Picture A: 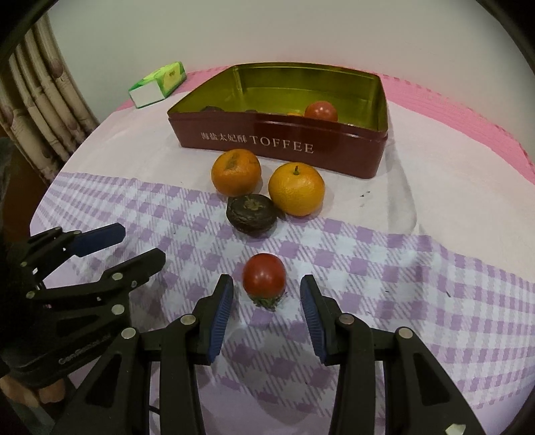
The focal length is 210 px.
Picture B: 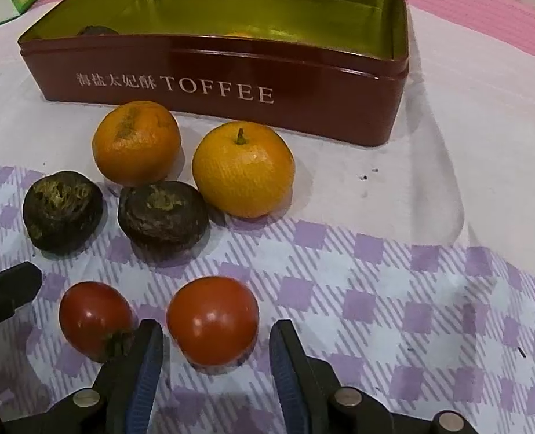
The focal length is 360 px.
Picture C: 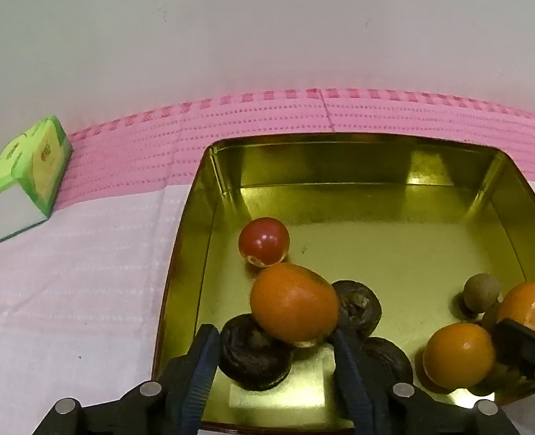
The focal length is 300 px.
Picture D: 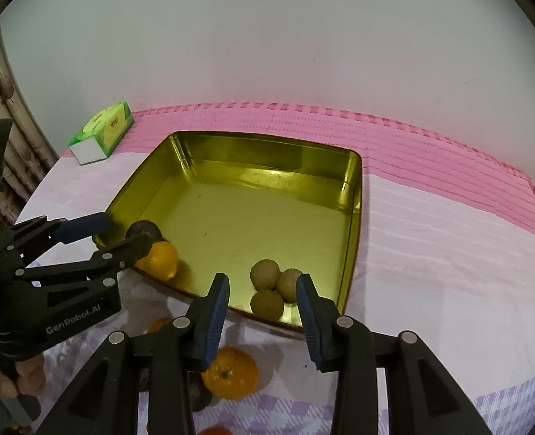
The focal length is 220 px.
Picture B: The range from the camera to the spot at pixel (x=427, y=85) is 20.6 cm.
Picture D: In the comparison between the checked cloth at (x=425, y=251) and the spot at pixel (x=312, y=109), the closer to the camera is the checked cloth at (x=425, y=251).
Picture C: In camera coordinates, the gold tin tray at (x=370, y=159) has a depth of 21.2 cm.
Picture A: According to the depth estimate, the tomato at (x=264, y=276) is 11.1 cm from the camera.
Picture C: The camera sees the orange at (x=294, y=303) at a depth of 11.5 cm.
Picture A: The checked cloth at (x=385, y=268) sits 12.9 cm from the camera.
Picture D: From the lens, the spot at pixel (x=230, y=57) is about 31.9 cm away.
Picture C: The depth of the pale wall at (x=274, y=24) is 28.8 cm.
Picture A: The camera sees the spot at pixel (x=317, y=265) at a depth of 13.9 cm.
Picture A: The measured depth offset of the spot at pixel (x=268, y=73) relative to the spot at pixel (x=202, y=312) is 18.7 cm.
